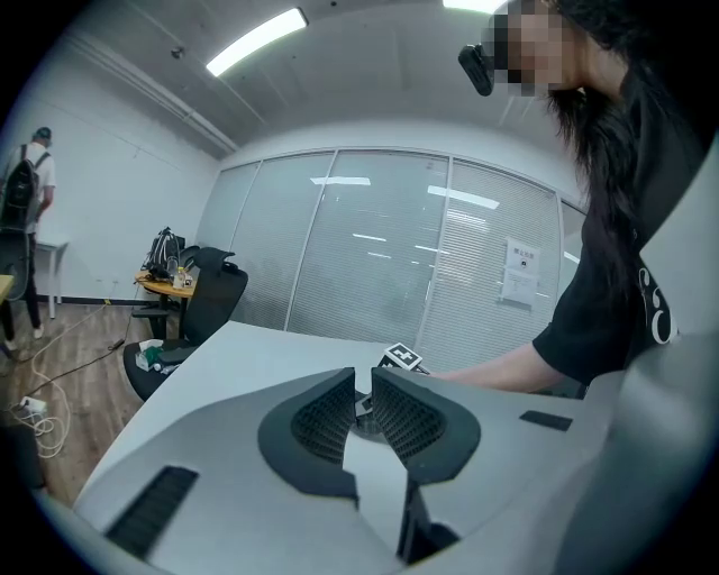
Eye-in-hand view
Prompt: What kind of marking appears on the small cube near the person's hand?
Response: A black-and-white square marker pattern

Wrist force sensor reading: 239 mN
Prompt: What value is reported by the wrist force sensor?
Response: The wrist force sensor reports 239 mN.

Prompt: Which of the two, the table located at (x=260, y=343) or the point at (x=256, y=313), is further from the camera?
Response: The point at (x=256, y=313).

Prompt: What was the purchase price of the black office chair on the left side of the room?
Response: The price of the chair cannot be determined from the photo.

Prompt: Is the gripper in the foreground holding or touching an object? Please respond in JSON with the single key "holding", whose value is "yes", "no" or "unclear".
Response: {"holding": "unclear"}

